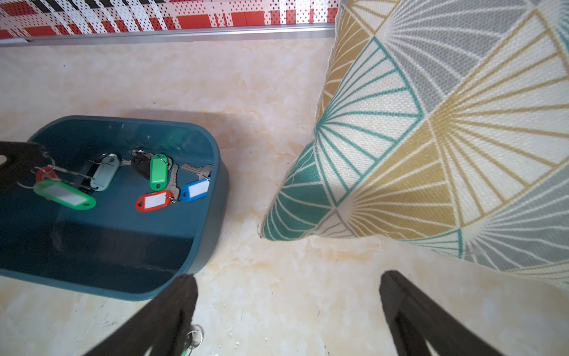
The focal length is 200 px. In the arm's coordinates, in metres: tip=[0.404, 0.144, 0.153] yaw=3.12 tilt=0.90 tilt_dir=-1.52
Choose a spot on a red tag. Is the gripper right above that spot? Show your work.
Red tag: pixel (155, 200)
Going straight down, the gripper lands at: (298, 281)
Error right in the image ≈ -0.185 m
Error up in the image ≈ 0.085 m
Image right, in the arm's axes = (cos(yaw), sin(yaw)) = (cos(3.12), sin(3.12)) = (-1.000, 0.022)
Image up, in the arm's axes = (-sin(yaw), cos(yaw)) = (-0.022, -1.000)
Move = error right × image right + error up × image up = -0.185 × (-1.000, 0.022) + 0.085 × (-0.022, -1.000) = (0.183, -0.089) m
Target = tip + move = (0.404, 0.144) + (0.183, -0.089) = (0.587, 0.055) m
Length of the move = √(0.183² + (-0.089)²) = 0.203 m
Lined up (within 0.02 m)? 0.203 ≥ 0.02, so no
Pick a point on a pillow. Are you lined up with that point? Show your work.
Pillow: pixel (431, 163)
Going straight down, the gripper lands at: (298, 281)
Error right in the image ≈ 0.086 m
Error up in the image ≈ 0.063 m
Image right, in the arm's axes = (cos(yaw), sin(yaw)) = (cos(3.12), sin(3.12)) = (-1.000, 0.022)
Image up, in the arm's axes = (-sin(yaw), cos(yaw)) = (-0.022, -1.000)
Move = error right × image right + error up × image up = 0.086 × (-1.000, 0.022) + 0.063 × (-0.022, -1.000) = (-0.087, -0.061) m
Target = tip + move = (0.404, 0.144) + (-0.087, -0.061) = (0.317, 0.083) m
Length of the move = √((-0.087)² + (-0.061)²) = 0.106 m
Lined up (within 0.02 m)? 0.106 ≥ 0.02, so no
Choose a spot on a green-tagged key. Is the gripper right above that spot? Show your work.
Green-tagged key: pixel (158, 162)
Going straight down, the gripper lands at: (298, 281)
Error right in the image ≈ -0.188 m
Error up in the image ≈ 0.134 m
Image right, in the arm's axes = (cos(yaw), sin(yaw)) = (cos(3.12), sin(3.12)) = (-1.000, 0.022)
Image up, in the arm's axes = (-sin(yaw), cos(yaw)) = (-0.022, -1.000)
Move = error right × image right + error up × image up = -0.188 × (-1.000, 0.022) + 0.134 × (-0.022, -1.000) = (0.185, -0.138) m
Target = tip + move = (0.404, 0.144) + (0.185, -0.138) = (0.589, 0.006) m
Length of the move = √(0.185² + (-0.138)²) = 0.231 m
Lined up (within 0.02 m)? 0.231 ≥ 0.02, so no
